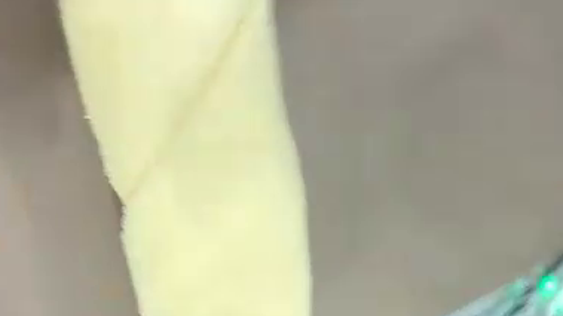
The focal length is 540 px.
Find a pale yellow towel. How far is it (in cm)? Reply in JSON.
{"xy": [171, 27], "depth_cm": 16.2}
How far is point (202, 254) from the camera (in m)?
0.198
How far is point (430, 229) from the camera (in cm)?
32.2
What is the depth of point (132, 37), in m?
0.164
